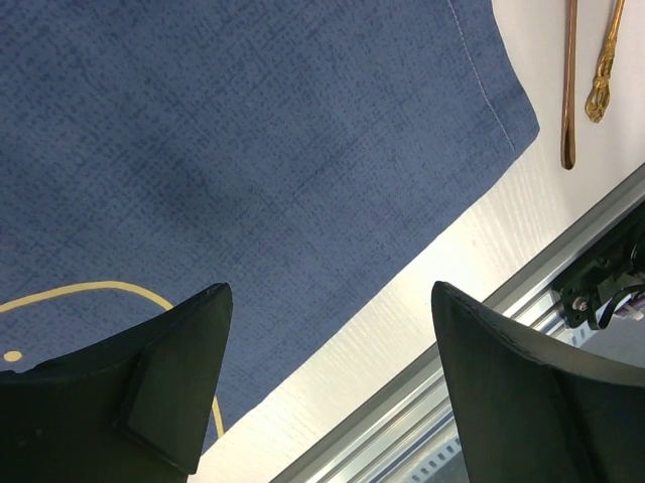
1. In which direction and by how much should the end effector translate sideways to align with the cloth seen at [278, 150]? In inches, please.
1.0 inches left
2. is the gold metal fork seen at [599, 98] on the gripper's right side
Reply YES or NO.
YES
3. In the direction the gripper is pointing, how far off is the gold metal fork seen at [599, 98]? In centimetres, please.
about 16.3 centimetres
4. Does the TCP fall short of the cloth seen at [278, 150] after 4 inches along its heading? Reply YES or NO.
NO
